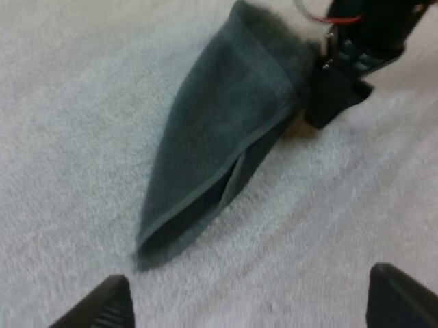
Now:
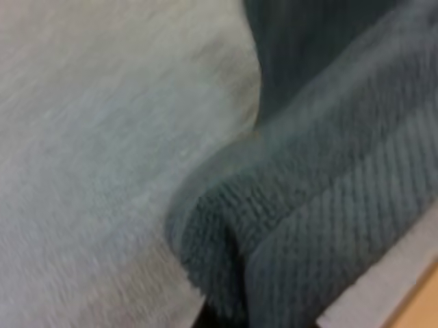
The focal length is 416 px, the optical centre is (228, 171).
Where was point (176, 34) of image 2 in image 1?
[196, 14]
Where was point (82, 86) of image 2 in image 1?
[93, 49]
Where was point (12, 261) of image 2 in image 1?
out of view
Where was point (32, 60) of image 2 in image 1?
[38, 19]
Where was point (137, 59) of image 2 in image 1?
[155, 31]
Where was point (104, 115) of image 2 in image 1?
[117, 80]
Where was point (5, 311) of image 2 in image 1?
out of view
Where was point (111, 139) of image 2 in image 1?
[126, 104]
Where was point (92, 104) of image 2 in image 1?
[104, 68]
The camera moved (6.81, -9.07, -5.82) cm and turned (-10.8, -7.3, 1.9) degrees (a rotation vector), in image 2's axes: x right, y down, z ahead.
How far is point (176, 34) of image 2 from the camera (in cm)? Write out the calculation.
Same point in image 1: (196, 14)
Lens distortion: small
Corrected for the turn = (196, 14) rotated by (10.8, 7.3, -1.9) degrees = (242, -83)
Disparity in y = -83 − 34 = -117 px
Pixels from centre = -83 − 171 = -254 px
Depth = (focal length × move down − pixels from centre × move ahead) ÷ disparity = (416 × (-9.07) − (-254) × (-5.82)) ÷ (-117) = (-3773.12 − 1478.28) ÷ (-117) = -5251.4 ÷ (-117) = 44.9 cm
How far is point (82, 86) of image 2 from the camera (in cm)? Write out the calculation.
Same point in image 1: (93, 49)
Lens distortion: small
Corrected for the turn = (93, 49) rotated by (10.8, 7.3, -1.9) degrees = (136, -32)
Disparity in y = -32 − 86 = -118 px
Pixels from centre = -32 − 171 = -203 px
Depth = (focal length × move down − pixels from centre × move ahead) ÷ disparity = (416 × (-9.07) − (-203) × (-5.82)) ÷ (-118) = (-3773.12 − 1181.46) ÷ (-118) = -4954.58 ÷ (-118) = 42.0 cm
